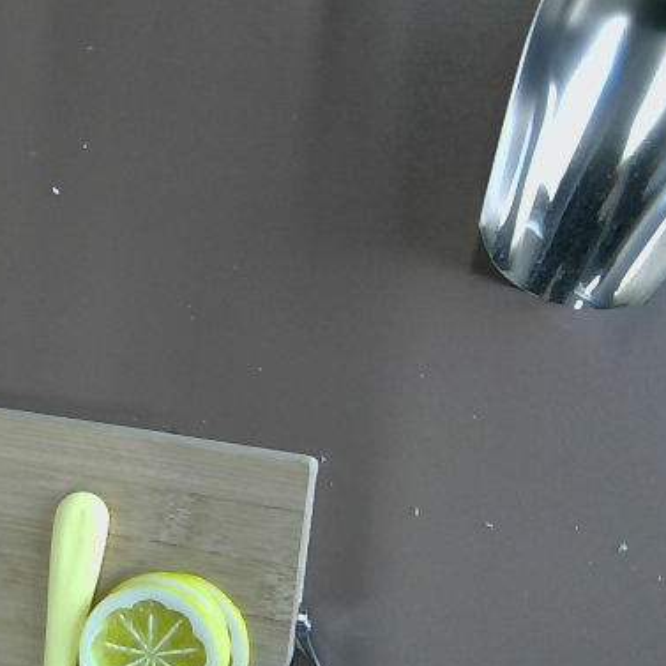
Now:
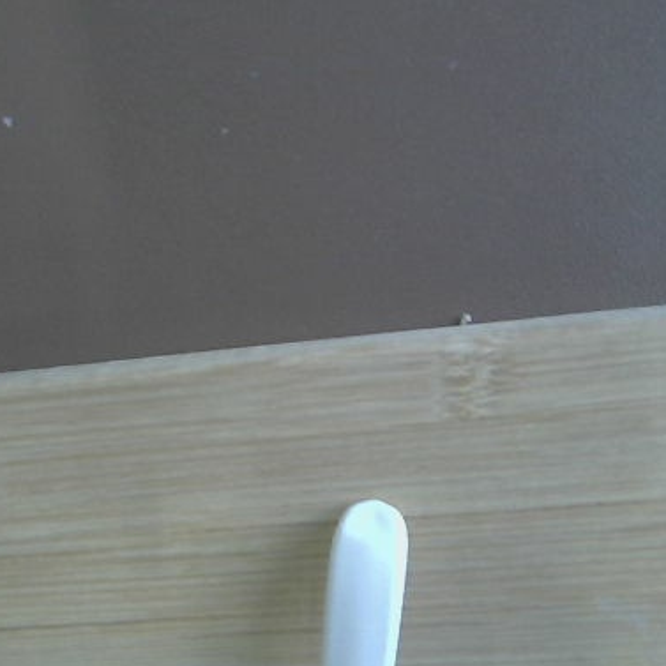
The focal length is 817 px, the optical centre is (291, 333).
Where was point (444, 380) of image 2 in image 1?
out of view
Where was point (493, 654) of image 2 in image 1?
out of view
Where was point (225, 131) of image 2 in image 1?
out of view
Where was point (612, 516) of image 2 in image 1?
out of view
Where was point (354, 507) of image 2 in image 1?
out of view
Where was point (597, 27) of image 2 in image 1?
[5, 258]
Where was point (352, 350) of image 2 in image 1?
out of view
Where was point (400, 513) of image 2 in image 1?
out of view
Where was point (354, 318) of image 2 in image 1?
out of view
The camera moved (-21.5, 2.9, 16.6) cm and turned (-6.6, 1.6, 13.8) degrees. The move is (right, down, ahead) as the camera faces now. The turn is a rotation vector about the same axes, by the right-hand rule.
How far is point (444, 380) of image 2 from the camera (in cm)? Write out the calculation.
Same point in image 1: out of view, so can't triangulate
Depth ≈ 18.6 cm
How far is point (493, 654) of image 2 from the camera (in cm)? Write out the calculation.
Same point in image 1: out of view, so can't triangulate
Depth ≈ 19.4 cm
